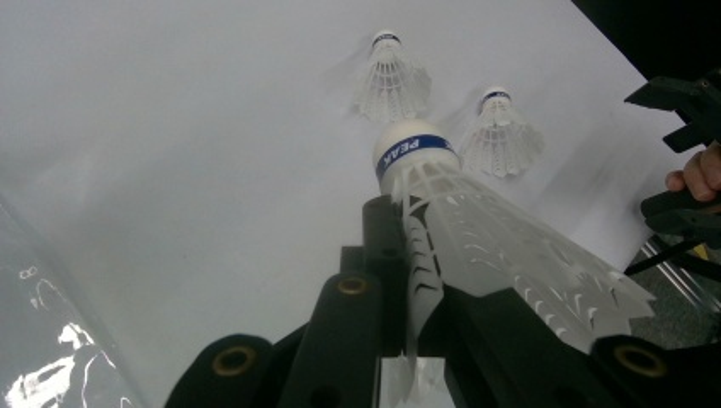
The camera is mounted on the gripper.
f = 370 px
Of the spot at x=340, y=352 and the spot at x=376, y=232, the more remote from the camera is the spot at x=376, y=232.
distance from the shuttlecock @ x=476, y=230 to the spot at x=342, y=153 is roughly 21.4cm
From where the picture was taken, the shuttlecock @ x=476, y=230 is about 9.1cm away.
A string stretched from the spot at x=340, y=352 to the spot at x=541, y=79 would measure 40.2cm.
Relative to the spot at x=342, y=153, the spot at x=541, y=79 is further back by 8.1cm.
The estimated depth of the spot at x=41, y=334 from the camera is 21.2cm.
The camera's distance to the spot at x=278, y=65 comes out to 30.3cm.
